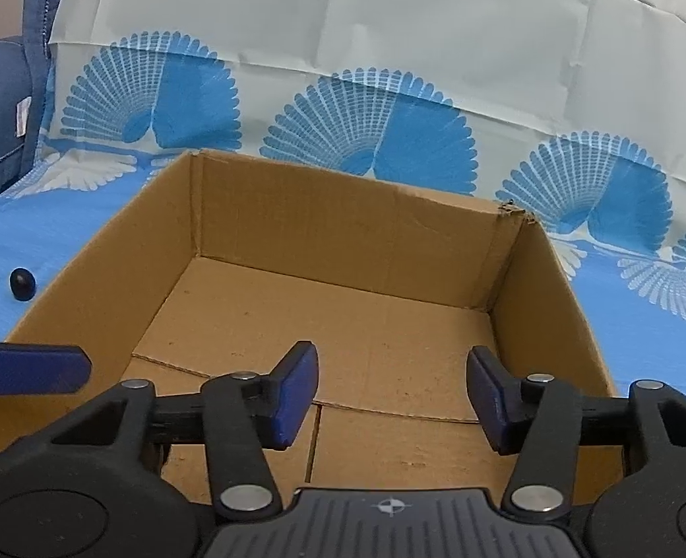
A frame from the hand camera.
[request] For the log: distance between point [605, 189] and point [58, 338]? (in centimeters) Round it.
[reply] 62cm
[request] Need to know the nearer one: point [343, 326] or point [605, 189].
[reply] point [343, 326]
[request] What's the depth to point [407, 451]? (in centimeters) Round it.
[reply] 30cm
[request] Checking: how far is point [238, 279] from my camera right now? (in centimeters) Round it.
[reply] 41cm
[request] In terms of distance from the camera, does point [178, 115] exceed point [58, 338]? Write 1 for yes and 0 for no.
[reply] 1
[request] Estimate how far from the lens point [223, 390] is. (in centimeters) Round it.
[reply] 10cm
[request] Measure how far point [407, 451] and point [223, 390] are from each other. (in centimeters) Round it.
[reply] 22cm
